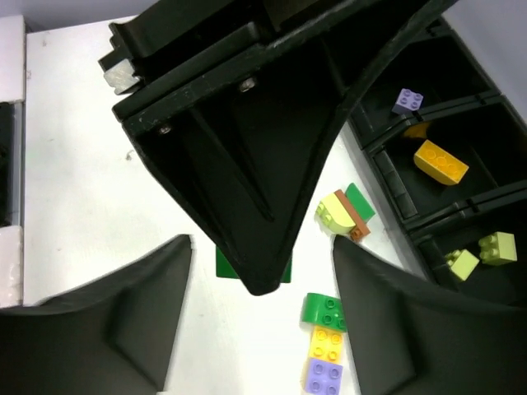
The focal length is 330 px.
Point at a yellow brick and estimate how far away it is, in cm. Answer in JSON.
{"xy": [432, 160], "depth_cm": 42.3}
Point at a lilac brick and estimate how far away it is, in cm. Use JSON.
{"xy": [324, 374], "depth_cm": 31.6}
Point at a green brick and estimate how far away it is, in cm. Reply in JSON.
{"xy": [354, 195], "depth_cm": 39.2}
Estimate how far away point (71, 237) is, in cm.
39.5
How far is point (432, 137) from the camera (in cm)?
43.0
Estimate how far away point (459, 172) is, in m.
0.416
